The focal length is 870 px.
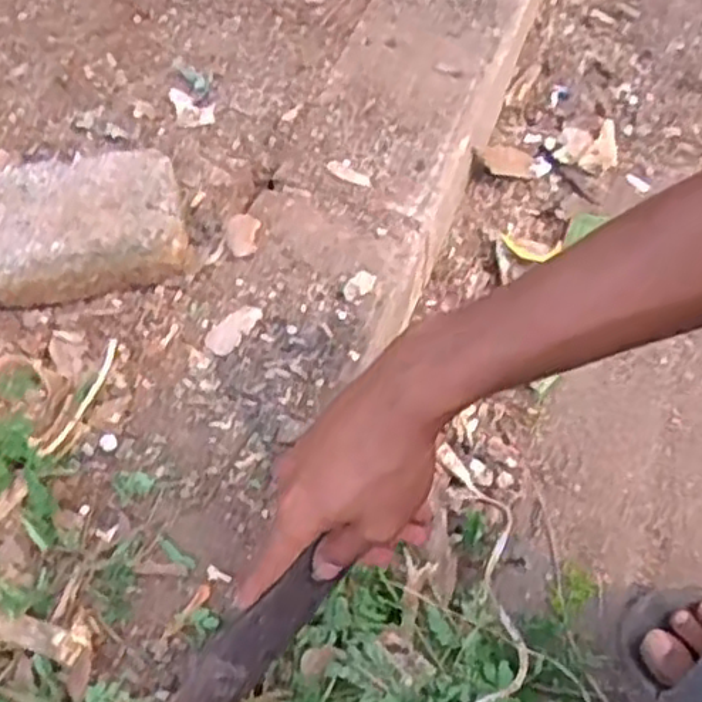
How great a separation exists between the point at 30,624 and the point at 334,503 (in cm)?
21.1

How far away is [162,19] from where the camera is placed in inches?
36.25

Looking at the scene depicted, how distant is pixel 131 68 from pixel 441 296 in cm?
38.9

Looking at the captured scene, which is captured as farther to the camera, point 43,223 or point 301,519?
point 43,223

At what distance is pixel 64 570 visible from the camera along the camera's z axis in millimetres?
555

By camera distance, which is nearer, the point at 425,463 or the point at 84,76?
the point at 425,463

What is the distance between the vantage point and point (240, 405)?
2.077 ft

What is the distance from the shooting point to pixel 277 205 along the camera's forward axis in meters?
0.751

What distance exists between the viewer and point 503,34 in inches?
35.11

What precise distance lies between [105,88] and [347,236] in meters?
0.318

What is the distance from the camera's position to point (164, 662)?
20.89 inches

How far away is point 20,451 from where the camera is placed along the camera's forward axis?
1.806 feet

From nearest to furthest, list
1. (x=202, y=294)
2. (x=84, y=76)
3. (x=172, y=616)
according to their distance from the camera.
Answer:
(x=172, y=616) → (x=202, y=294) → (x=84, y=76)

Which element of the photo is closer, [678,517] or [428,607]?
[428,607]

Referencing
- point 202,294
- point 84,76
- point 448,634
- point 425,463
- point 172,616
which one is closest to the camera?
point 425,463

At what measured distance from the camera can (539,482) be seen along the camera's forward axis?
718mm

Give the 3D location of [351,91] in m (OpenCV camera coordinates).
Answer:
(0.000, -0.245, 0.832)

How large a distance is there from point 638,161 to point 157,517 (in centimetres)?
63.3

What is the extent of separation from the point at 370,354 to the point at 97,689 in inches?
11.98

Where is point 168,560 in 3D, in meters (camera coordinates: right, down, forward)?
(-0.121, 0.139, 0.567)

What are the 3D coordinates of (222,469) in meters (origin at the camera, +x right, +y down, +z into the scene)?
(-0.090, 0.083, 0.601)

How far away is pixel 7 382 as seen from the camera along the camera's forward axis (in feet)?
2.076

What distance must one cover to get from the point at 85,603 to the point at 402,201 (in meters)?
0.412
